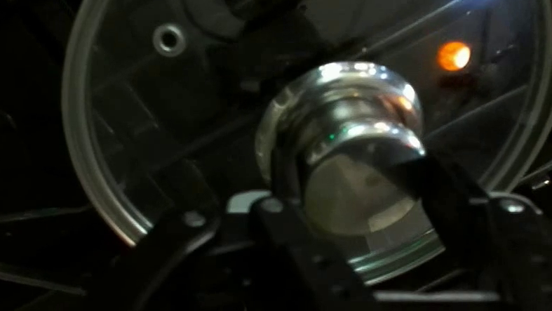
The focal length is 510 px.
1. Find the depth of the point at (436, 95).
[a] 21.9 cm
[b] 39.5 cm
[a]
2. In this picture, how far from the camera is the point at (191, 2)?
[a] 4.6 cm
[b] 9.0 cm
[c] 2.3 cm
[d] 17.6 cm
[d]
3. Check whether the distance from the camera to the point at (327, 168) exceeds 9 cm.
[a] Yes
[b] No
[a]
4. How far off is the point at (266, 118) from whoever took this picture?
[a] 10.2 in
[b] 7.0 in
[b]
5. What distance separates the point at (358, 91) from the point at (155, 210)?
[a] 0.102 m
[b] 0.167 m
[a]
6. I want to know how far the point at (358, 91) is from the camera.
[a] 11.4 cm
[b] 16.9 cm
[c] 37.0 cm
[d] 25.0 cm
[b]
